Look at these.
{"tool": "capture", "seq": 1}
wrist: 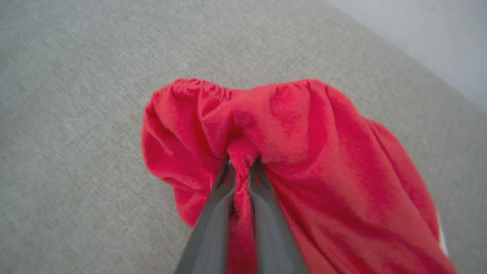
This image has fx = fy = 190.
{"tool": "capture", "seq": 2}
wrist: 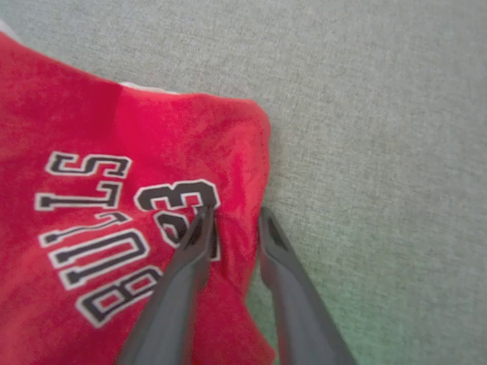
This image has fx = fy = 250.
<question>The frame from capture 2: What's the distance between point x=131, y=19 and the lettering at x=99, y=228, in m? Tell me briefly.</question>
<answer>I'd say 0.124 metres.</answer>
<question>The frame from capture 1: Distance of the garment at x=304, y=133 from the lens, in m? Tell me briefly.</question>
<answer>Looks like 0.097 metres.</answer>
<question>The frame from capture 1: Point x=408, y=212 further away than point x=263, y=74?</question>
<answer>No</answer>
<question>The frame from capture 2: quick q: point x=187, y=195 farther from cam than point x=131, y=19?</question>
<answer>No</answer>
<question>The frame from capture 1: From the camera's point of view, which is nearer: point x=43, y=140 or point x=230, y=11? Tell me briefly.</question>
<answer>Pretty sure it's point x=43, y=140.</answer>
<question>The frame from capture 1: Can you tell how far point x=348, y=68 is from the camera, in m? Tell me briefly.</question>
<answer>0.181 metres.</answer>
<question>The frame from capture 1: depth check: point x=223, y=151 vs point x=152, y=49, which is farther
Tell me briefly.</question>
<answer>The more distant is point x=152, y=49.</answer>
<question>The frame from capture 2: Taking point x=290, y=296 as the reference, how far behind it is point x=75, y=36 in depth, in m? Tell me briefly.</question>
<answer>It's 0.071 metres farther away.</answer>
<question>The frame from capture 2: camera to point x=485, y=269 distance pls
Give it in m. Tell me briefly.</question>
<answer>The depth is 0.107 metres.</answer>
